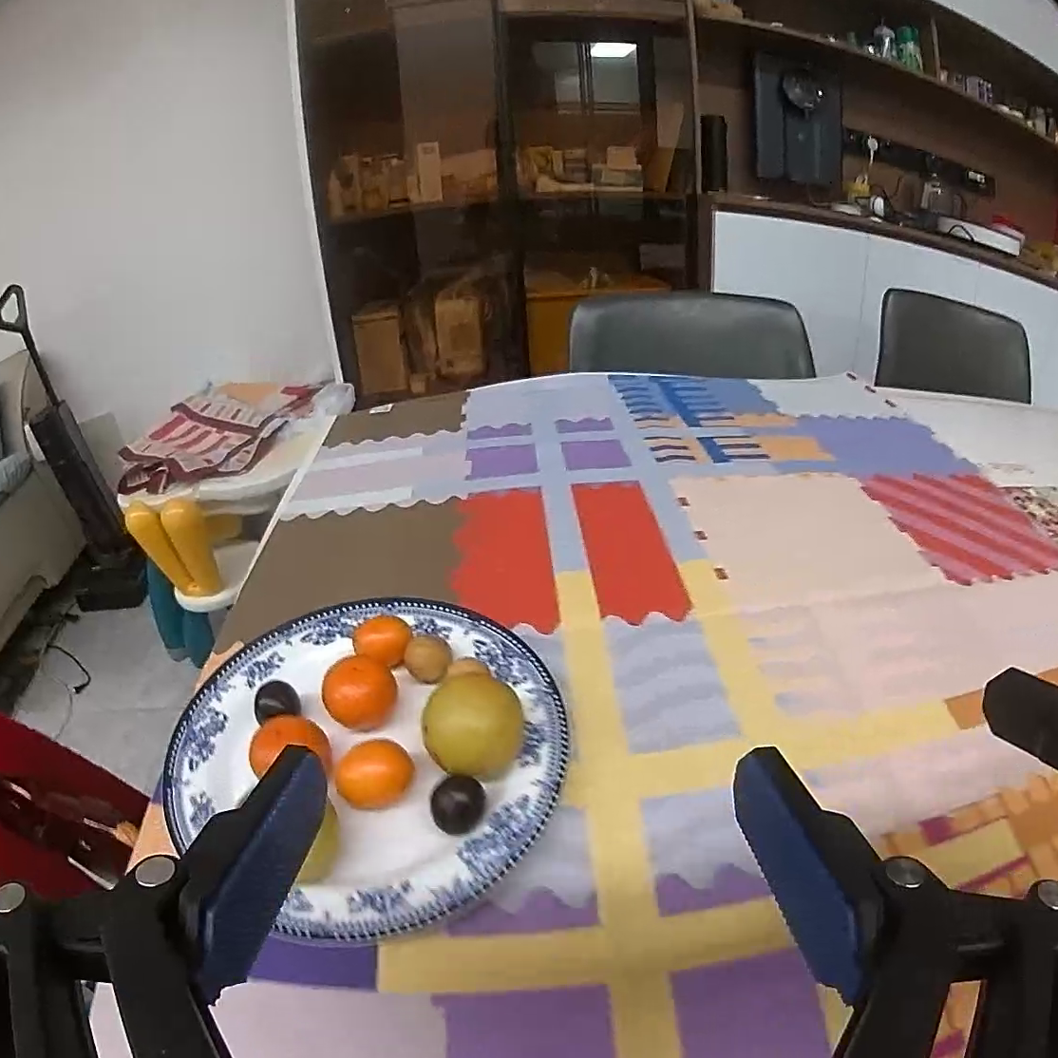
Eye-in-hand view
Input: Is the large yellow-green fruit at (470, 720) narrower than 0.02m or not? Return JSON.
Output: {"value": false}
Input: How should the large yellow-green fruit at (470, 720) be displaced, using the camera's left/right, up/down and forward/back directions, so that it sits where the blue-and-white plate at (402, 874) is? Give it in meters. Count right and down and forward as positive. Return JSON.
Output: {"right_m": -0.029, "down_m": 0.064, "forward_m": -0.027}
